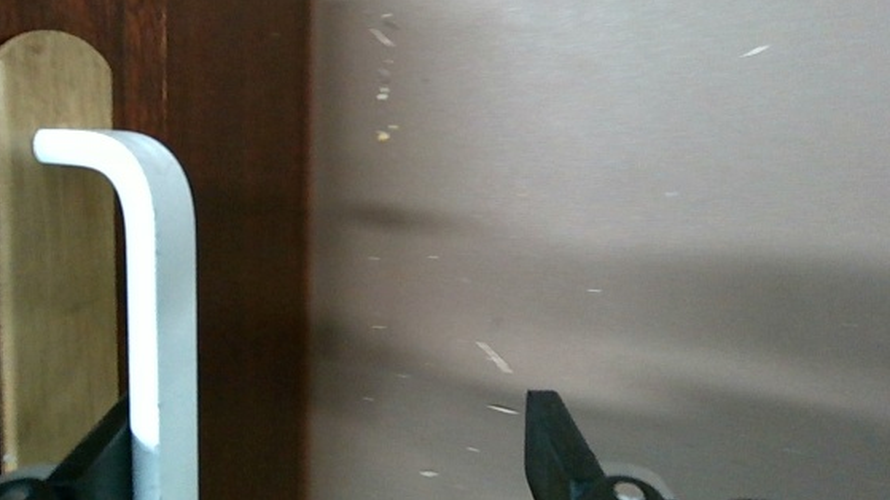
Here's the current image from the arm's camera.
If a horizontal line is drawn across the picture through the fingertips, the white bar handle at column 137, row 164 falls above it.
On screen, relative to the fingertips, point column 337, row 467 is lower.
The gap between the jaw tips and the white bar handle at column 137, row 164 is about 86 millimetres.
